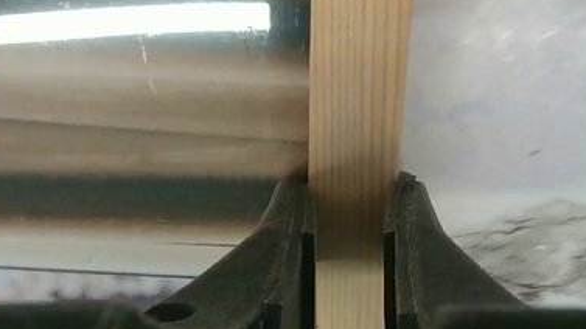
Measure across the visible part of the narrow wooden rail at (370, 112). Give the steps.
True size ≈ 2.2 cm
Edges: (310, 111), (403, 114)
Size in pixels = √((403 − 310)² + (114 − 111)²) = 93 px
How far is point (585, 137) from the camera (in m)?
0.158
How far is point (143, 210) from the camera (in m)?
0.169
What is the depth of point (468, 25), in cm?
14.4
